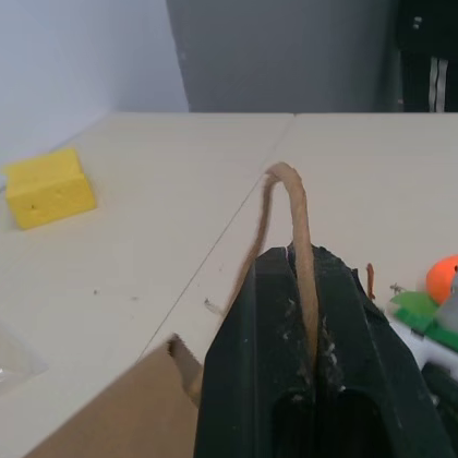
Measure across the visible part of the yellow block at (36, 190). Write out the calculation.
Physical span ≈ 9.6 cm
Opposite edges: (6, 200), (85, 176)
Apparent span = √((85 - 6)² + (200 - 176)²) = 83 px
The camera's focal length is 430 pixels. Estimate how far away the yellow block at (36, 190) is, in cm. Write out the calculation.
Distance from the camera = focal length × physical span / apparent span = 430 × 9.6 / 83 = 49.7 cm
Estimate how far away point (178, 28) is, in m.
1.037
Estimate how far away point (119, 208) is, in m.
0.549
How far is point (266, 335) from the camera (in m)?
0.063
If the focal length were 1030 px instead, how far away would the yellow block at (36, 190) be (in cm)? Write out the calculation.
Distance from the camera = focal length × physical span / apparent span = 1030 × 9.6 / 83 = 119.1 cm
